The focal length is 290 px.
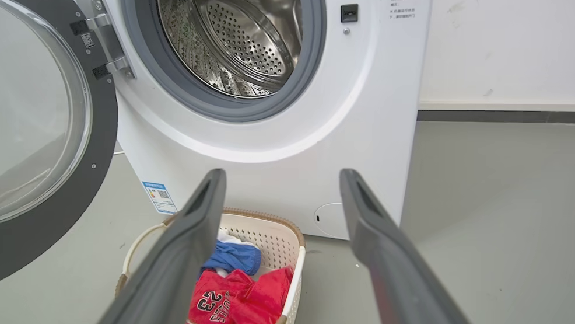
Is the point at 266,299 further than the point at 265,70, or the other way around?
the point at 265,70

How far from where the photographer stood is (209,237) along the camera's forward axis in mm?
89

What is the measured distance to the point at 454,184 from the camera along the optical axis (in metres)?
0.774

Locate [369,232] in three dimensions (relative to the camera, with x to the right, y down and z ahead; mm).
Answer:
(23, 20, 83)

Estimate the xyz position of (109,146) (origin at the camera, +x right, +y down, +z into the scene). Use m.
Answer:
(-0.339, -0.029, 0.532)

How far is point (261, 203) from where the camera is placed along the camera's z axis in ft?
2.072

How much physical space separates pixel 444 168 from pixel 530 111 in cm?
39.1

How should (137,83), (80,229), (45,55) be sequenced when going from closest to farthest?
(45,55) → (137,83) → (80,229)

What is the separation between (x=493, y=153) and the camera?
853mm

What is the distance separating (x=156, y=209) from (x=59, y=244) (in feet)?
0.926

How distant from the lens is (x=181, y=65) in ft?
1.843

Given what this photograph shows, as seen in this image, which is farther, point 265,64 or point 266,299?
point 265,64

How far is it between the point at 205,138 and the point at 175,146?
70 mm

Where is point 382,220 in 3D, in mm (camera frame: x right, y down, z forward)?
(27, 17, 85)

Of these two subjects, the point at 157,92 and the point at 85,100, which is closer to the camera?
the point at 85,100

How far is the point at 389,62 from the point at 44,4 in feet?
1.673

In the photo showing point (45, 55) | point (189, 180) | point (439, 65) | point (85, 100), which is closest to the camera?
point (45, 55)

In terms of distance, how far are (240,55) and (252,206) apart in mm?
448

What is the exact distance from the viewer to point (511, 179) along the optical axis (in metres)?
0.762

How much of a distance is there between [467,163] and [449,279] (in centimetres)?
40.4

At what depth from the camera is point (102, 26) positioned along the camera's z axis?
0.475 metres

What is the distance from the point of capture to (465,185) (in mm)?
768

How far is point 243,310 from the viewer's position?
0.459 meters
